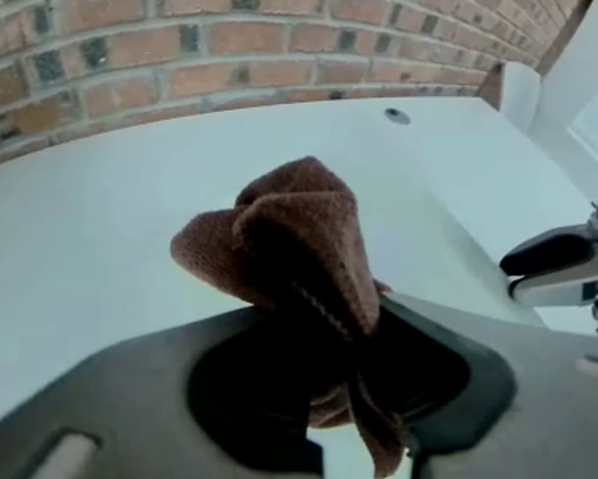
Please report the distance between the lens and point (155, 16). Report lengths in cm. 19.0 cm
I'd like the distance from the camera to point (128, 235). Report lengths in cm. 23.8 cm
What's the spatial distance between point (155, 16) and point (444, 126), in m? 0.546 m
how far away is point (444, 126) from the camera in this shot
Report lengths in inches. 16.2 in
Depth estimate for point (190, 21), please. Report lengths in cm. 21.1 cm
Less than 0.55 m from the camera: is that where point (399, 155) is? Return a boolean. True
